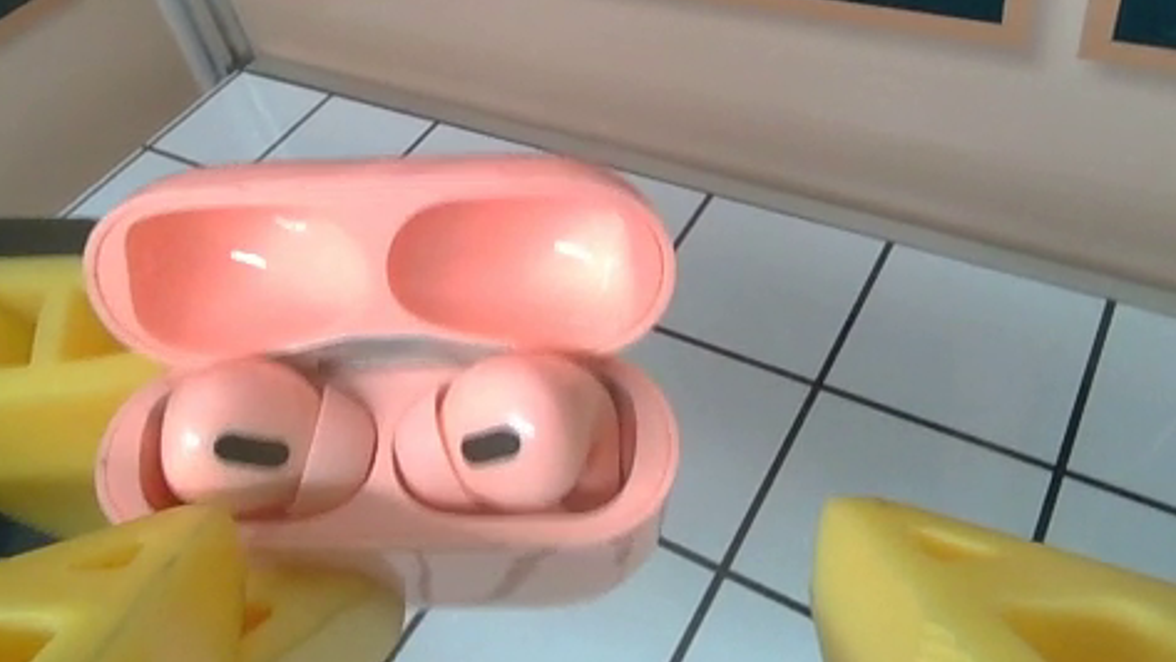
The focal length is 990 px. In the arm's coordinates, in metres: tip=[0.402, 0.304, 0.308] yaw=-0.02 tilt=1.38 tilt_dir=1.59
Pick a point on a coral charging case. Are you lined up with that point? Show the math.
Coral charging case: at (376, 379)
Where the gripper would land if lowered vertically: (525, 557)
Error right in the picture ≈ -0.013 m
Error up in the picture ≈ 0.017 m
Picture right, in the arm's axes = (cos(yaw), sin(yaw)) = (cos(-0.02), sin(-0.02)) = (1.000, -0.020)
Picture up, in the arm's axes = (-sin(yaw), cos(yaw)) = (0.020, 1.000)
Move = error right × picture right + error up × picture up = -0.013 × (1.000, -0.020) + 0.017 × (0.020, 1.000) = (-0.013, 0.017) m
New position = tip + move = (0.402, 0.304) + (-0.013, 0.017) = (0.389, 0.321) m
Length of the move = √((-0.013)² + 0.017²) = 0.021 m
Lined up (within 0.02 m)? 0.021 ≥ 0.02, so no
